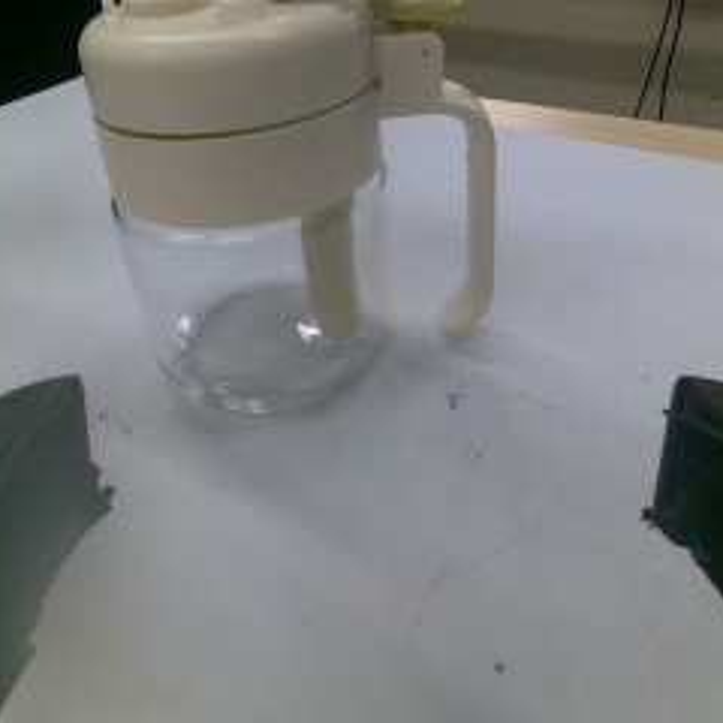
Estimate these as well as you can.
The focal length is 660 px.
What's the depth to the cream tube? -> Along the camera's viewing axis, the cream tube is 7.4 inches out.
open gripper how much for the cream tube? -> Measured across, the cream tube comes to 0.6 inches.
